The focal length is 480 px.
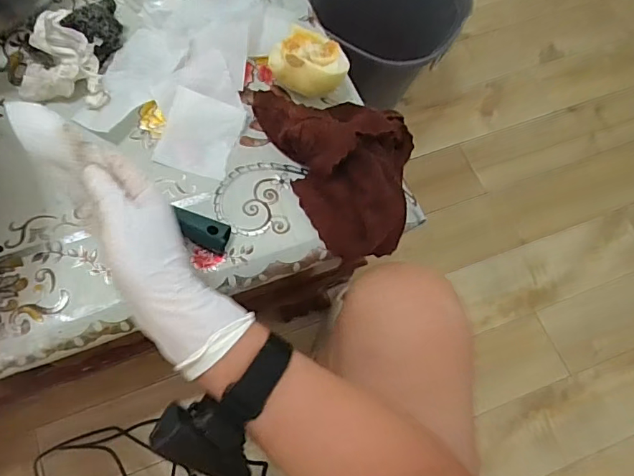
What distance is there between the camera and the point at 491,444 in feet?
2.718

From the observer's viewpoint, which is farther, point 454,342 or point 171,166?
point 171,166

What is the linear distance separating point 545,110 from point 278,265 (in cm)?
84.6

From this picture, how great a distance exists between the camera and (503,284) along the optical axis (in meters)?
0.953

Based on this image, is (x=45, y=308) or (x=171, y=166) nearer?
(x=45, y=308)

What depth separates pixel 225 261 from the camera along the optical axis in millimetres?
435

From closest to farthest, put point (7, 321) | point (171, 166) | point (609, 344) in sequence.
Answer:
point (7, 321) < point (171, 166) < point (609, 344)

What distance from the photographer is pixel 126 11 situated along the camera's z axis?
512 mm

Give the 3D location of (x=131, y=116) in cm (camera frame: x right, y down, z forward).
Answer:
(-18.8, -12.3, 46.6)

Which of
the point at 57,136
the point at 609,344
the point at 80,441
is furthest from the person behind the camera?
the point at 609,344

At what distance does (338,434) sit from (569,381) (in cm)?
70.8

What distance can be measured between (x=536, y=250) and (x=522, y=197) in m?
0.105

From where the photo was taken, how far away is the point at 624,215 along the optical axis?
0.970 meters

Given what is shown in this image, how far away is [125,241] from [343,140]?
9.04 inches

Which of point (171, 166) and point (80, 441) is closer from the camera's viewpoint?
point (171, 166)

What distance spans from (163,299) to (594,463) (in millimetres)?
844

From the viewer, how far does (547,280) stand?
3.099 feet

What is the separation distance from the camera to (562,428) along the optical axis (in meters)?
0.853

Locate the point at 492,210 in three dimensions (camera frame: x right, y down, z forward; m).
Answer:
(0.331, -0.053, 0.971)

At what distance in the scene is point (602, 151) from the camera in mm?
1028

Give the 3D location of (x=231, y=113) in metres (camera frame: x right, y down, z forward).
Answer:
(-0.088, -0.126, 0.480)

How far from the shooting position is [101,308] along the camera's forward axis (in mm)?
402

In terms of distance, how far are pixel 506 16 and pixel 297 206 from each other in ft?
2.930
